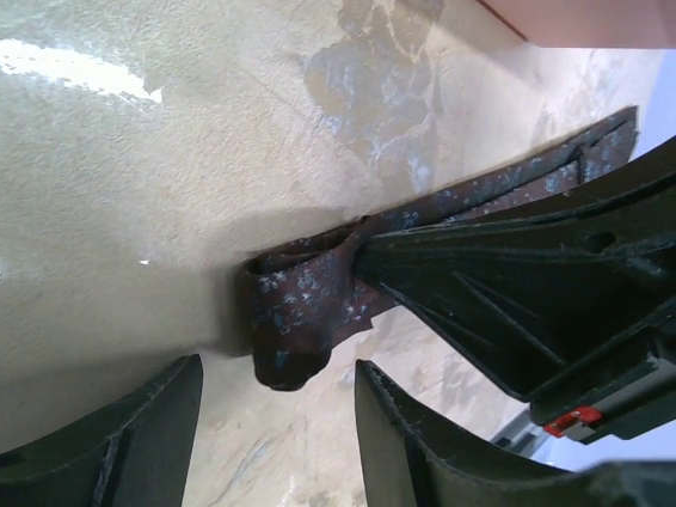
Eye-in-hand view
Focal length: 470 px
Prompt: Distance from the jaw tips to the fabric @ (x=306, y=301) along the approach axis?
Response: 14 millimetres.

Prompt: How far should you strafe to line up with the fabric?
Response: Right 10 millimetres.

